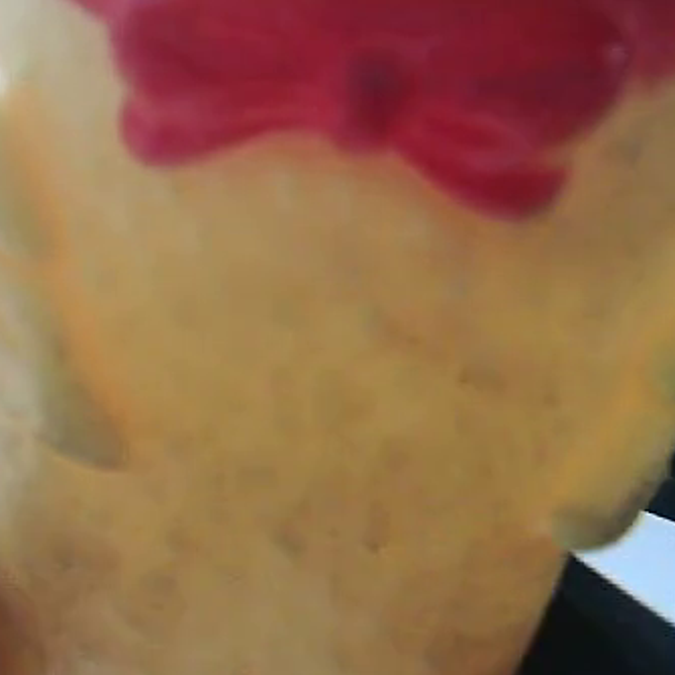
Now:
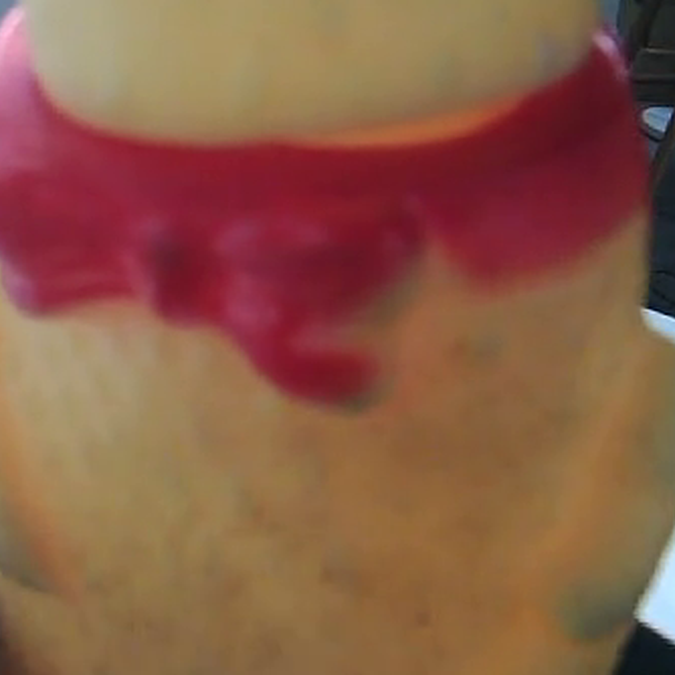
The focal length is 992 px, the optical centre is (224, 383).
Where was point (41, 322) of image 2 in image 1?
moved
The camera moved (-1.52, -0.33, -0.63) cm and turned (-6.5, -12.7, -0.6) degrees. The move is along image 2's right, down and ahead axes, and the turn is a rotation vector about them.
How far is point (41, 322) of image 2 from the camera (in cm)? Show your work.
Match in image 1: it moved, so can't triangulate
Depth by eye: about 7.8 cm
